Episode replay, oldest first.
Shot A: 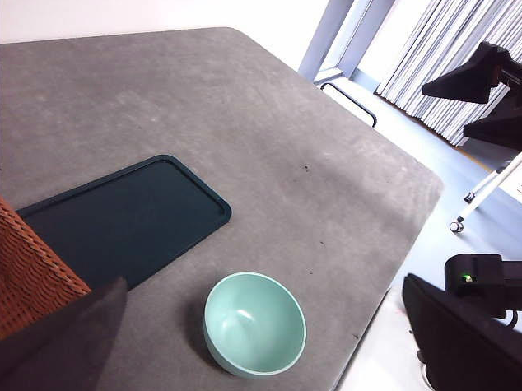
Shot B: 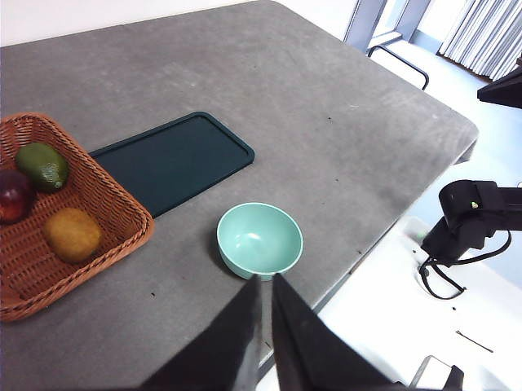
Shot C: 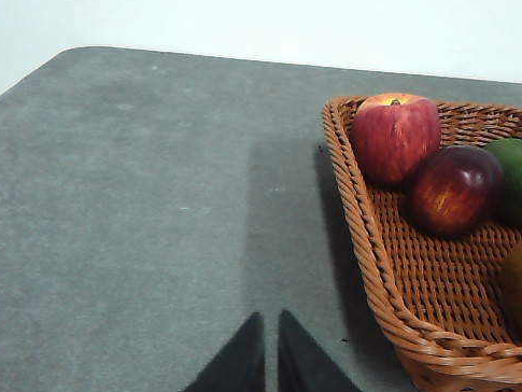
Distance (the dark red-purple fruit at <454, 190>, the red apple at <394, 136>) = 7 cm
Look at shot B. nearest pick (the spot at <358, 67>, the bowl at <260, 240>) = the bowl at <260, 240>
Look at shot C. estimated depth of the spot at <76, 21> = 68 cm
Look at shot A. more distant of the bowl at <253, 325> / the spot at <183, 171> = the spot at <183, 171>
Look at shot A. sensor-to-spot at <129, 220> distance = 51 cm
